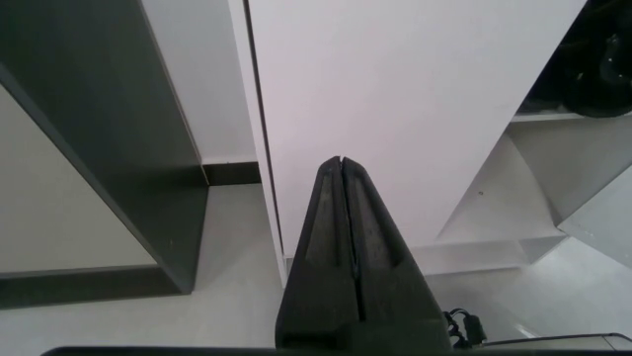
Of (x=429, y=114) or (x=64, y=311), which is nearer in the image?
(x=429, y=114)

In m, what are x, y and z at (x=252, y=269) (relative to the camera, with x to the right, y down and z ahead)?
(-0.111, 0.152, 0.565)

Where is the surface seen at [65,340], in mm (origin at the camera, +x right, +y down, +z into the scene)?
(-388, 246, 498)

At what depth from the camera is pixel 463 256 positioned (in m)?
0.573

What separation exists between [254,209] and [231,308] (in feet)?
0.605

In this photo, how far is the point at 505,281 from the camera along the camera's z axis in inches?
22.90

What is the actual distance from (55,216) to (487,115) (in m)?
0.438

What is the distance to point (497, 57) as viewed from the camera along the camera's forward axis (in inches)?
9.42

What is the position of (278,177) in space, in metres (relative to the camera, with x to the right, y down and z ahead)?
(-0.037, -0.005, 0.323)

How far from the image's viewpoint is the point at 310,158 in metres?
0.307

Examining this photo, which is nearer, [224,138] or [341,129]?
[341,129]

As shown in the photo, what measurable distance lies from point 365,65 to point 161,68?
33.4 centimetres

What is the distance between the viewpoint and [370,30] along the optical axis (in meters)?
0.213

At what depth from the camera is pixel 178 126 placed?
503 mm

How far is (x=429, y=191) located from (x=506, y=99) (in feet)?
0.426

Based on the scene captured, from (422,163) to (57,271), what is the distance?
486 millimetres

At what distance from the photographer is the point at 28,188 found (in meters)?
0.300

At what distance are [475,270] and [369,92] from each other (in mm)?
481

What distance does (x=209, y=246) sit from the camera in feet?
1.920

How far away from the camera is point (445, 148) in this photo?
31.4cm

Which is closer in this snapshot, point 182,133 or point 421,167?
point 421,167
